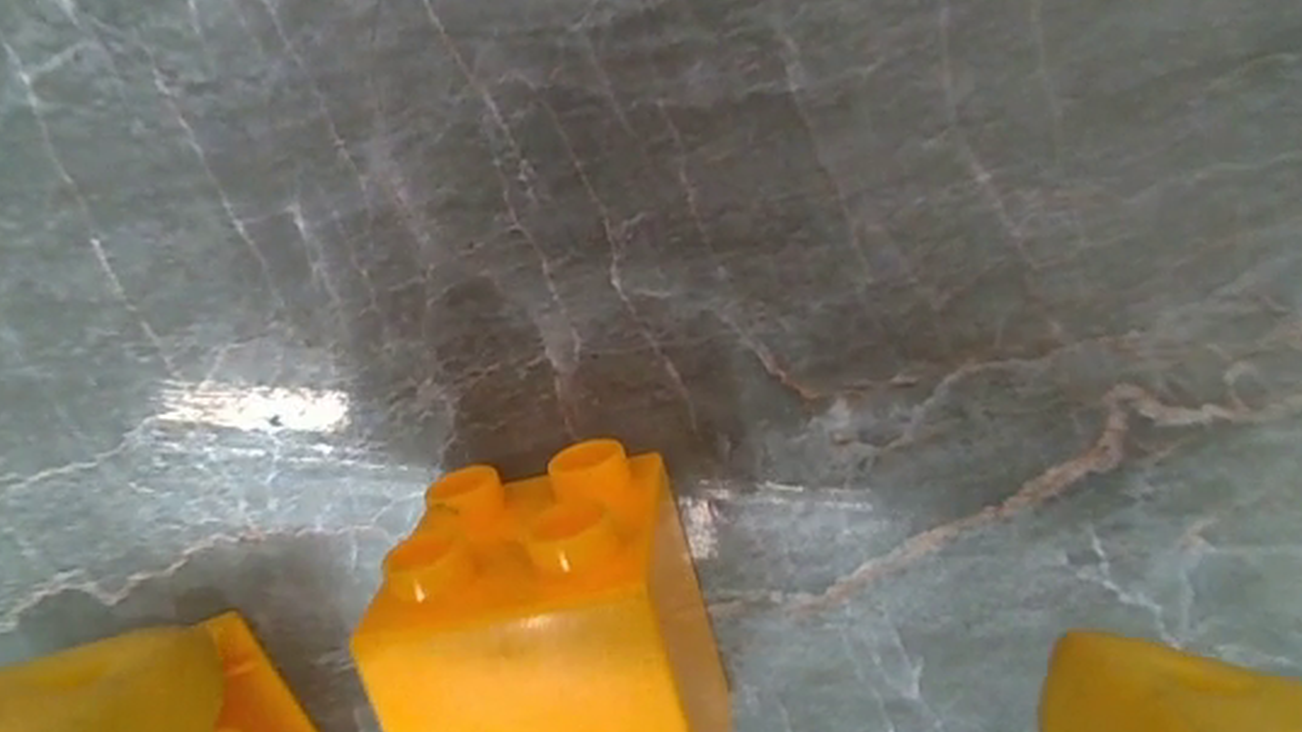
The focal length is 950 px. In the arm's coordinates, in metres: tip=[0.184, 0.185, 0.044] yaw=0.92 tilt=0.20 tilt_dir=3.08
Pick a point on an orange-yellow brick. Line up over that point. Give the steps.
Orange-yellow brick: at (532, 643)
Going straight down, the gripper lands at: (635, 671)
Gap right in the image ~ -0.010 m
Gap up in the image ~ 0.002 m
Image right, in the arm's axes = (cos(yaw), sin(yaw)) = (cos(0.92), sin(0.92)) = (0.606, 0.796)
Image up, in the arm's axes = (-sin(yaw), cos(yaw)) = (-0.796, 0.606)
Move = gap right * image right + gap up * image up = -0.010 * (0.606, 0.796) + 0.002 * (-0.796, 0.606) = (-0.008, -0.007) m
New position = tip + move = (0.184, 0.185) + (-0.008, -0.007) = (0.176, 0.178) m
Length of the move = sqrt((-0.008)**2 + (-0.007)**2) = 0.011 m
Lined up already (within 0.02 m)? 0.011 < 0.02, so yes
